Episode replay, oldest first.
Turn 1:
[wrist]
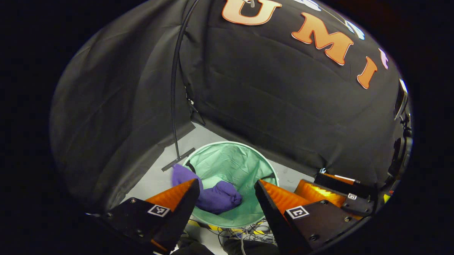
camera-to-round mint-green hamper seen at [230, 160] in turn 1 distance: 60.9 centimeters
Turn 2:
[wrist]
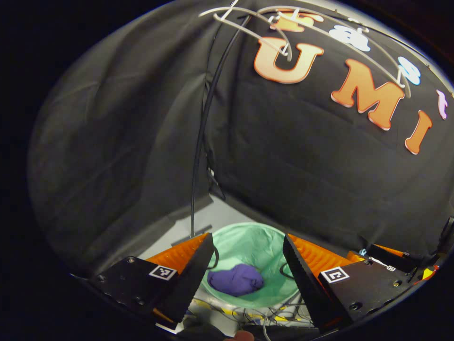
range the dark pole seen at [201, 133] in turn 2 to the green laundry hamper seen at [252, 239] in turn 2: 54.7 centimeters
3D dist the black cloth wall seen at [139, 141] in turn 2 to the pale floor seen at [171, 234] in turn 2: 78.7 centimeters
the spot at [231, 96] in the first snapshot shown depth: 86.6 centimeters
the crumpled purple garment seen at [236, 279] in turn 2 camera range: 57.3 centimeters
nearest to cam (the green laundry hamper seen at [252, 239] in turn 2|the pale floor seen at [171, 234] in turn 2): the green laundry hamper
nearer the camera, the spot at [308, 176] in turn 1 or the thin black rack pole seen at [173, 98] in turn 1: the thin black rack pole seen at [173, 98] in turn 1
